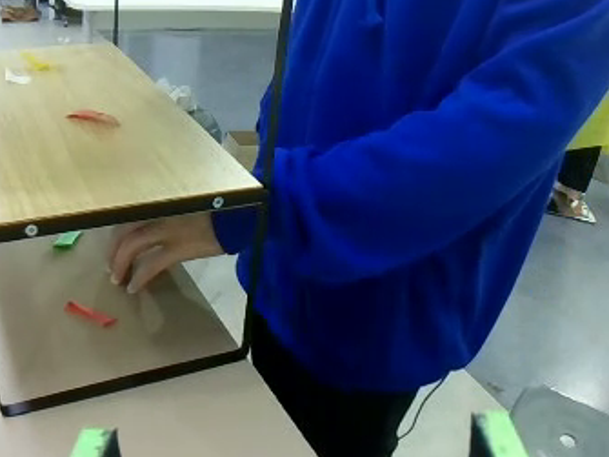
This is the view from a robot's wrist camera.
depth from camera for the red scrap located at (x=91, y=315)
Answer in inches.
approximately 21.9 inches
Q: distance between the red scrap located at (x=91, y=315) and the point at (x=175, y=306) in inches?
approximately 3.1 inches
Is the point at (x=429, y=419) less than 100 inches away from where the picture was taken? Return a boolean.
true
